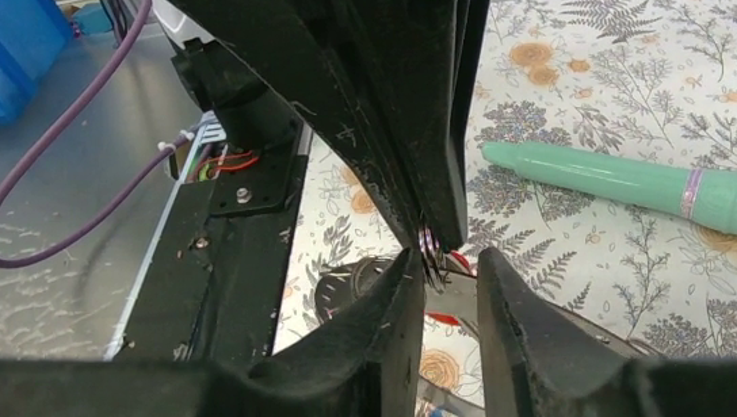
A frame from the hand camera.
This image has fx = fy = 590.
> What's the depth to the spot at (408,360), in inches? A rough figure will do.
About 4 in
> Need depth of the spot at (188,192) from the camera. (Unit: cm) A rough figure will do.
About 58 cm
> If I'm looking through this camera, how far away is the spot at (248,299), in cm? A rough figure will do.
About 47 cm
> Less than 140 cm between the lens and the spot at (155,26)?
Yep
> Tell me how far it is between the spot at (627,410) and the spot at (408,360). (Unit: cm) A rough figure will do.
About 8 cm
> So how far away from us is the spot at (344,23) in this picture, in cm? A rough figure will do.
About 11 cm
